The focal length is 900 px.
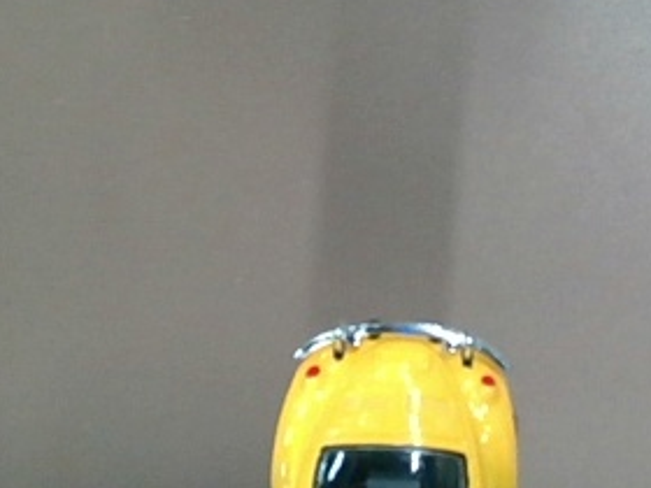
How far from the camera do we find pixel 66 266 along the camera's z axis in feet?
1.10

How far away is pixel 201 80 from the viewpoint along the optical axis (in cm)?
32.6

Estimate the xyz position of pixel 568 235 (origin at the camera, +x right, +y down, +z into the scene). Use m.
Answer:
(0.083, -0.003, 0.301)

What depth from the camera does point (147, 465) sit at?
328mm

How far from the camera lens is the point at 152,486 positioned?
32.7 centimetres

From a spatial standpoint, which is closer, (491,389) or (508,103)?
(491,389)

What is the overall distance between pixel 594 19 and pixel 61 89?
0.624ft

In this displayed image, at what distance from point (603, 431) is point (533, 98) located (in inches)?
4.59

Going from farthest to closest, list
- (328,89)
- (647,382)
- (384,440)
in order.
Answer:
(328,89)
(647,382)
(384,440)

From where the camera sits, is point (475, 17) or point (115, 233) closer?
point (475, 17)

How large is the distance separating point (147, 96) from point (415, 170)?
0.10 metres

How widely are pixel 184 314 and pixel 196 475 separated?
5.6 cm

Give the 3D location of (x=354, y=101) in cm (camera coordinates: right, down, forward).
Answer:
(1.1, -5.0, 31.6)

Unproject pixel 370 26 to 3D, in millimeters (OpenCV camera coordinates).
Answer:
(16, -76, 315)

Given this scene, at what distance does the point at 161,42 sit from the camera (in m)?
0.33

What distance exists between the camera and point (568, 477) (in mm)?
300

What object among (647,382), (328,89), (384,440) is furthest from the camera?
(328,89)

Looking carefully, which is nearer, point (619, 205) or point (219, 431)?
point (619, 205)

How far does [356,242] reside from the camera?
0.32m

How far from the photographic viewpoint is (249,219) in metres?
0.32

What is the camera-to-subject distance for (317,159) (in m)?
0.32

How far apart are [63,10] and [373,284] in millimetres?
149

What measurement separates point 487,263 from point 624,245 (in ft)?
0.15
